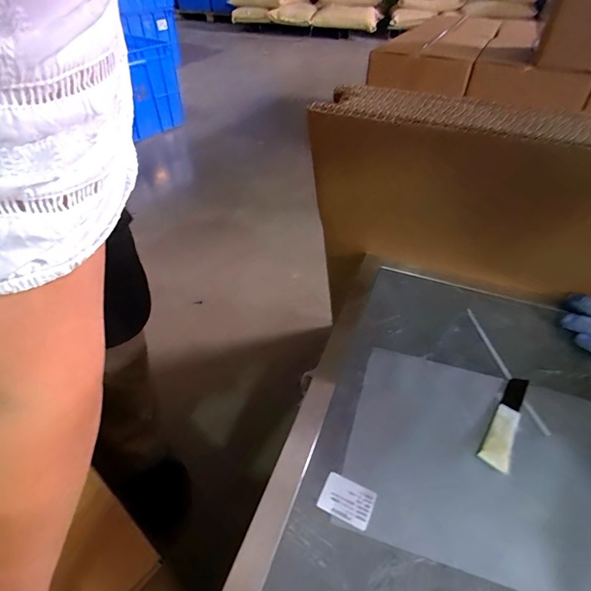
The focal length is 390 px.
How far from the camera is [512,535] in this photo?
0.295m

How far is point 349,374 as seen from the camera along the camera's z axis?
402 millimetres

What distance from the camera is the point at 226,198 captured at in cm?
171.5

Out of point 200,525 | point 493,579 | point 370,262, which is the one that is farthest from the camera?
point 200,525

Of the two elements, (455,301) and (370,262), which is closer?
(455,301)

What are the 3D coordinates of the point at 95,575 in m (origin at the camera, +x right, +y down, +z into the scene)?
(-0.178, 0.249, 0.346)

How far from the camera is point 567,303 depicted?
1.538ft

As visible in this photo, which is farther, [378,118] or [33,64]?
[378,118]

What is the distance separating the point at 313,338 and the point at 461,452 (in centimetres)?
65.0

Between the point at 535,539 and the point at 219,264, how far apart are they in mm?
1377

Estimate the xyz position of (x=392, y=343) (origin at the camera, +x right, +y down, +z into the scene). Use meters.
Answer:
(0.106, 0.053, 0.428)

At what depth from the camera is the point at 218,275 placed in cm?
150.8

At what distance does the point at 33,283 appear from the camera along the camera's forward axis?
0.169 meters

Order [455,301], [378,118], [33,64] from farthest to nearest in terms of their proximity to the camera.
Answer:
[455,301], [378,118], [33,64]

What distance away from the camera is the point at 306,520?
29.7cm

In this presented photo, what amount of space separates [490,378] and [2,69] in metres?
0.425

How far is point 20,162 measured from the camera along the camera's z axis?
0.456 ft

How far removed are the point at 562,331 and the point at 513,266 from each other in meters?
0.114

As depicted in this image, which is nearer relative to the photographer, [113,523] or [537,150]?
[537,150]

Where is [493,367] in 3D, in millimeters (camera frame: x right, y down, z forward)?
(205, 75, 402)

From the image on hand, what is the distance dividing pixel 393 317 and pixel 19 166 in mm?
388

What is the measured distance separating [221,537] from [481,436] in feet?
1.612

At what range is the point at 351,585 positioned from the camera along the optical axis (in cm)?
26.8
